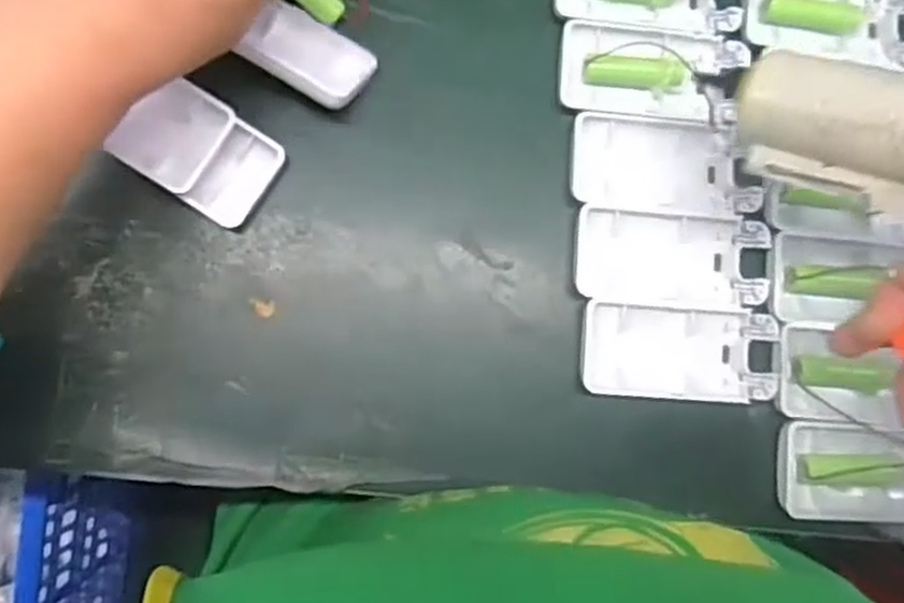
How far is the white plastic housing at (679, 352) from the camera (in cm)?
39.3
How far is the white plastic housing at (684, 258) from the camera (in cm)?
39.4
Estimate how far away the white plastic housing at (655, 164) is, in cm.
39.8
